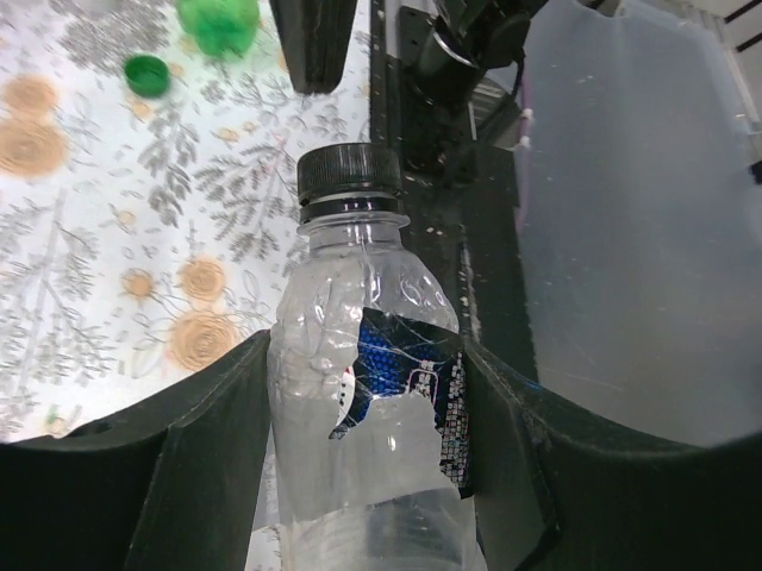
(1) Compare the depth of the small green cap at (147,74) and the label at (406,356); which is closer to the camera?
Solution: label
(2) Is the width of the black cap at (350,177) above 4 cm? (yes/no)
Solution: no
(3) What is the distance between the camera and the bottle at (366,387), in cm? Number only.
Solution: 10.5
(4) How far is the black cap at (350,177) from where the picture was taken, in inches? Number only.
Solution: 4.8
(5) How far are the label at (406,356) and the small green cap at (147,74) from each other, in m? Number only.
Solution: 0.342
